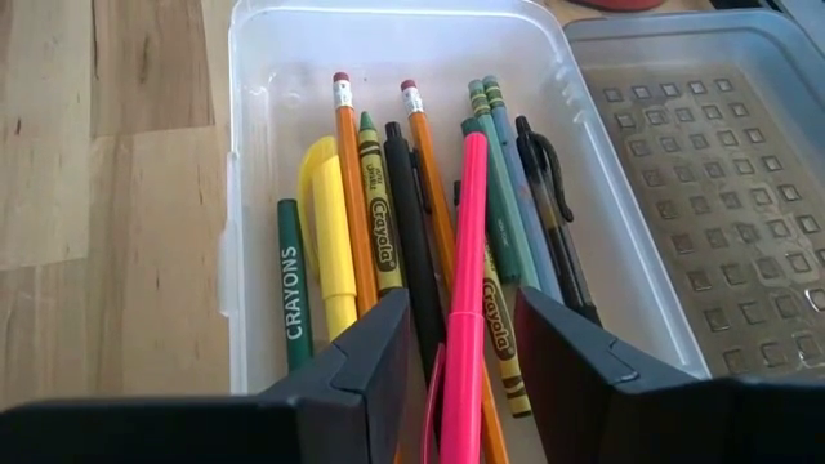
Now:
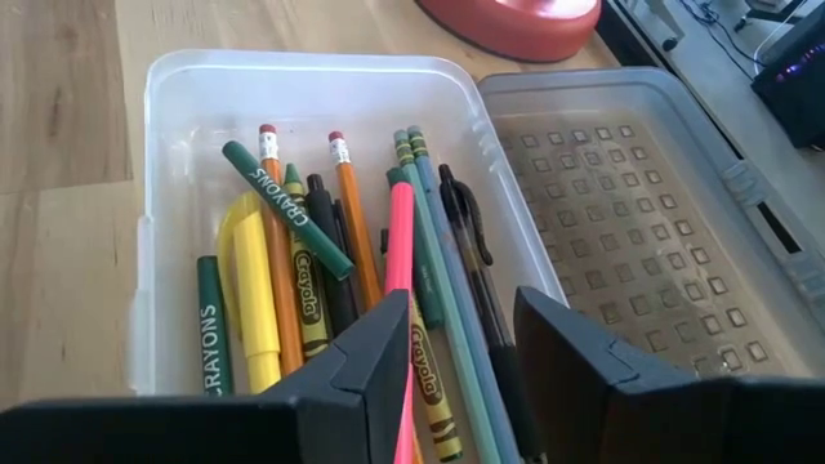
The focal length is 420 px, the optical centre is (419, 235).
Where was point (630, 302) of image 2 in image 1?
[723, 270]
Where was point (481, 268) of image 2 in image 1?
[560, 225]
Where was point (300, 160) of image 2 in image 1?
[375, 108]
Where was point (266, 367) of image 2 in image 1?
[342, 309]
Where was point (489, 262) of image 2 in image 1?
[569, 218]
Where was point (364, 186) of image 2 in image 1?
[438, 136]
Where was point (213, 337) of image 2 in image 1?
[293, 277]
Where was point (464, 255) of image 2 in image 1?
[542, 212]
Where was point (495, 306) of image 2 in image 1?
[575, 264]
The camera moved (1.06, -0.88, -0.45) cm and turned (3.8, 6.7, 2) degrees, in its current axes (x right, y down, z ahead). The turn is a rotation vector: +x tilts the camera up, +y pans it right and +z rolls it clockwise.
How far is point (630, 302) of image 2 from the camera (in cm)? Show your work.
Same point in image 1: (723, 270)
Lens distortion: small
With the camera's turn undone = (723, 270) rotated by (-3.8, -6.7, -2) degrees = (657, 286)
Disparity in x = 657 - 630 = 27 px
Pixels from centre = 657 - 419 = 238 px
Depth = (focal length × move right - pixels from centre × move ahead) / disparity = (420 × 1.06 - 238 × (-0.45)) / 27 = (445.2 - (-107.1)) / 27 = 552.3 / 27 = 20.5 cm
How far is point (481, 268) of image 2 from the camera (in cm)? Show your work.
Same point in image 1: (560, 225)
Lens distortion: small
With the camera's turn undone = (560, 225) rotated by (-3.8, -6.7, -2) degrees = (507, 249)
Disparity in x = 507 - 481 = 26 px
Pixels from centre = 507 - 419 = 88 px
Depth = (focal length × move right - pixels from centre × move ahead) / disparity = (420 × 1.06 - 88 × (-0.45)) / 26 = (445.2 - (-39.6)) / 26 = 484.8 / 26 = 18.6 cm
